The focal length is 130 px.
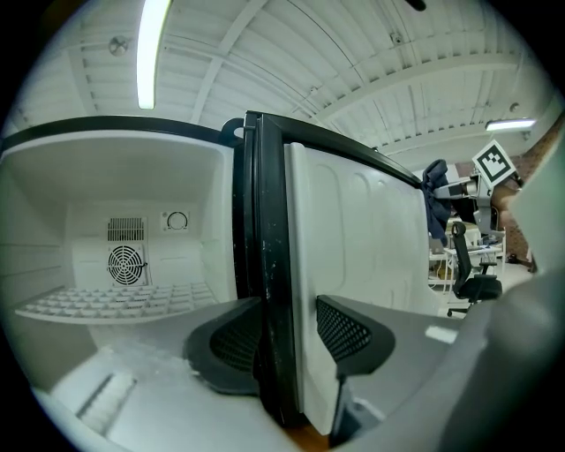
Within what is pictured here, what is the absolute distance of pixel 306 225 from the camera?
4.39 inches

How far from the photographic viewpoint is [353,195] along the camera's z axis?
155 mm

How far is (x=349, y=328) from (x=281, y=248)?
7.4 cm

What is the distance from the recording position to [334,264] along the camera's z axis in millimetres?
137

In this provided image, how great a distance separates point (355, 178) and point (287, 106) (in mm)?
2156

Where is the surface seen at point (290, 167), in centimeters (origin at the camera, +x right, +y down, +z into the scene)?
(0.4, -5.6, 11.4)

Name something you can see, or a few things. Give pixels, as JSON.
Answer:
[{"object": "small fan", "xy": [124, 262]}, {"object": "shelf", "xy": [116, 302]}]

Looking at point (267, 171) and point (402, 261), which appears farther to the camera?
point (402, 261)

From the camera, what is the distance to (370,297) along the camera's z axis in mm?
148

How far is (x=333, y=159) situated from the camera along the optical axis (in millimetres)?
146

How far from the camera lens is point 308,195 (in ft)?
0.378

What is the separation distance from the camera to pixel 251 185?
10.8 centimetres

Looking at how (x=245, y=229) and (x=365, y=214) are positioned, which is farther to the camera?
(x=365, y=214)

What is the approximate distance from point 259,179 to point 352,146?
13.2 centimetres

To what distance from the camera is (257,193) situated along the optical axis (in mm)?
106

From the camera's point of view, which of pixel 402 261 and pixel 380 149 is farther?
pixel 380 149

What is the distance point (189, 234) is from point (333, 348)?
33.0 cm

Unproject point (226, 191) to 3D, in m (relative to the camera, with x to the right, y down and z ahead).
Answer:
(-0.068, -0.043, 0.139)
